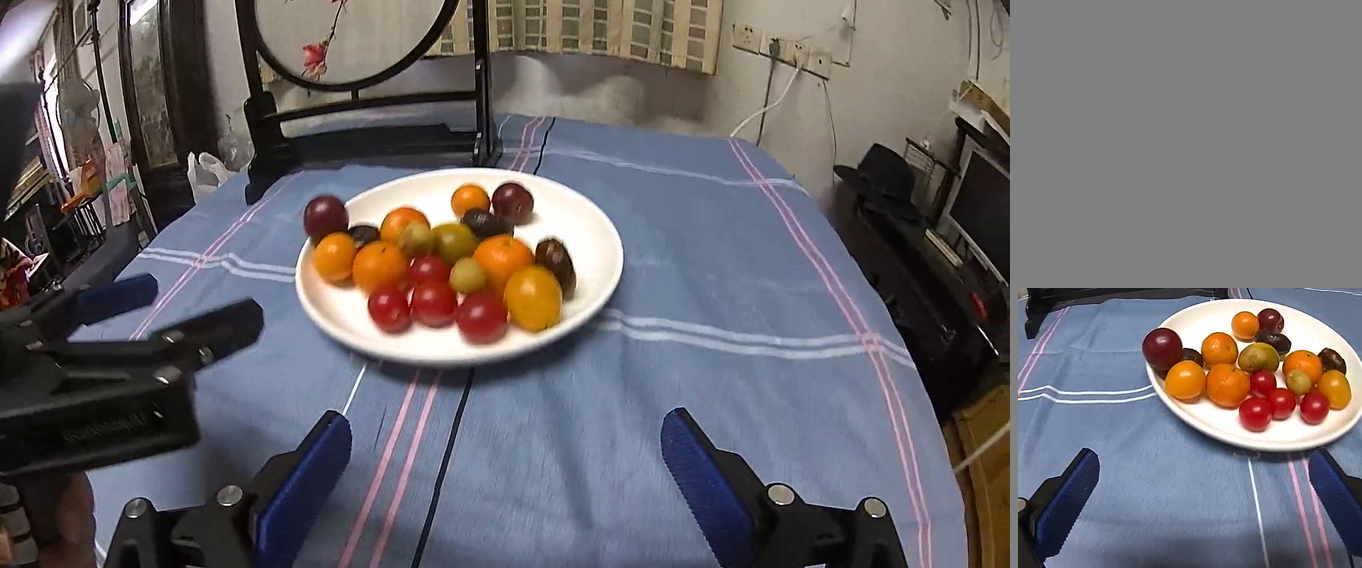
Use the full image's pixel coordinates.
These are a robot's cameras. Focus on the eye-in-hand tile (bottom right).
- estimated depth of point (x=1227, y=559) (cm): 17.7
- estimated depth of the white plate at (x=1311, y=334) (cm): 31.1
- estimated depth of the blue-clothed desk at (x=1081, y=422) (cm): 25.5
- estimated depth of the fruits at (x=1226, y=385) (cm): 23.1
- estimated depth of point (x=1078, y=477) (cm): 9.5
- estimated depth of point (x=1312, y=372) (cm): 24.3
